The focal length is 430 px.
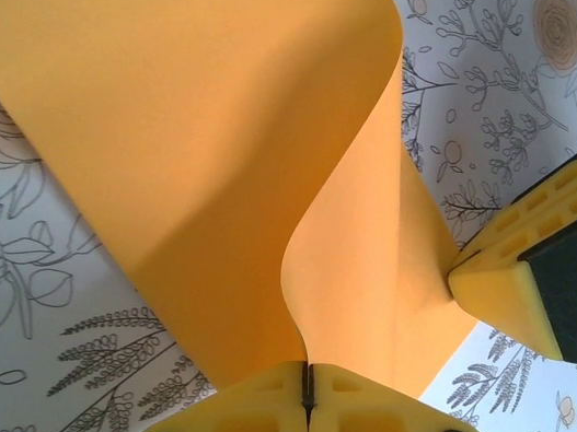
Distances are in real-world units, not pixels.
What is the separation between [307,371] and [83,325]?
0.055 meters

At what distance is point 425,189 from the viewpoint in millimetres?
153

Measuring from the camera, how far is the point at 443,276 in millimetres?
155

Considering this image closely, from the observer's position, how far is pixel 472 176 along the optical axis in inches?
6.51

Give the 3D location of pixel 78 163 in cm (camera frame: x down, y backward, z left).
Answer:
(-1.2, -10.1, 4.9)

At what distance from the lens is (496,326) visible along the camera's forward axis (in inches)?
5.50

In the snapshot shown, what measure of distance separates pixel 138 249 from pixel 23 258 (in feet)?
0.080

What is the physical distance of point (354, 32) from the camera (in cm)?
13.2

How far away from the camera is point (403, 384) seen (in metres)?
0.144

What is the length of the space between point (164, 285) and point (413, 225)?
8.7cm

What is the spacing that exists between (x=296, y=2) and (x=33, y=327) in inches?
4.40

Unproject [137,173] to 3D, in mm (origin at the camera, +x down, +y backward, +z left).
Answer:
(-10, -106, 37)

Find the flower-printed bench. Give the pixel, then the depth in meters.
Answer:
[515, 109], 0.180 meters

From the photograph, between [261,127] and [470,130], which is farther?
[470,130]

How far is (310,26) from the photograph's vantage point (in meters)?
0.130

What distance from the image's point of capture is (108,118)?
0.104 m

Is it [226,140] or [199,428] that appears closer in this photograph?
[199,428]
